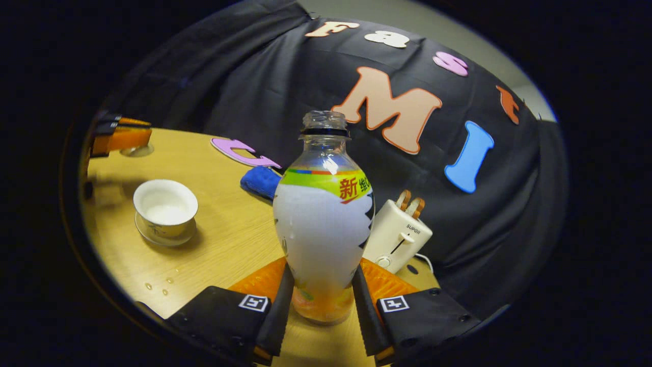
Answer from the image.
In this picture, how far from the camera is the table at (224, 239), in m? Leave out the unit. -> 0.210
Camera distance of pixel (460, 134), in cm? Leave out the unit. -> 45.1
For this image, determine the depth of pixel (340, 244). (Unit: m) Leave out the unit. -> 0.075
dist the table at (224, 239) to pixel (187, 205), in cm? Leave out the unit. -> 9.3
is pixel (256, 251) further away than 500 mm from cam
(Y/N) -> N.
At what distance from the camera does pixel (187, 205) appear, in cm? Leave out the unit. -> 14.8
